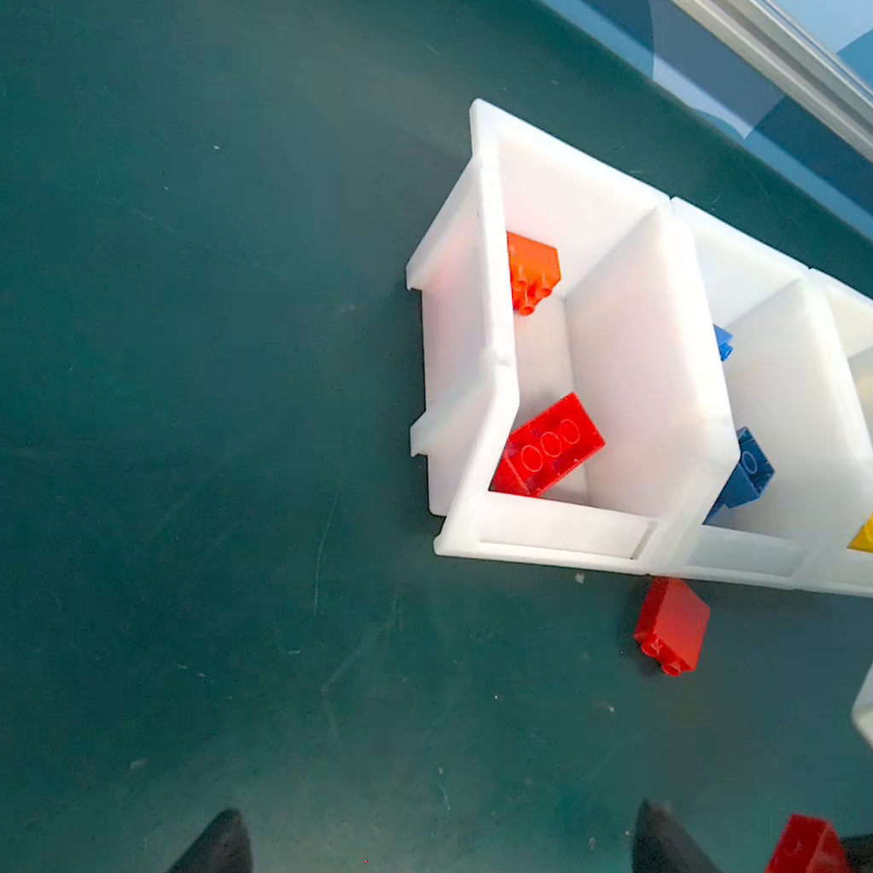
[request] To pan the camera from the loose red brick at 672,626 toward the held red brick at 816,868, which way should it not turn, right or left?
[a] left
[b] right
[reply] a
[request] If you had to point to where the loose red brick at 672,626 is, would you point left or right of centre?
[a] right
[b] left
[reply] a
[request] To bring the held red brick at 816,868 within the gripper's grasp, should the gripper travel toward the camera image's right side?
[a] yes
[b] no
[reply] a
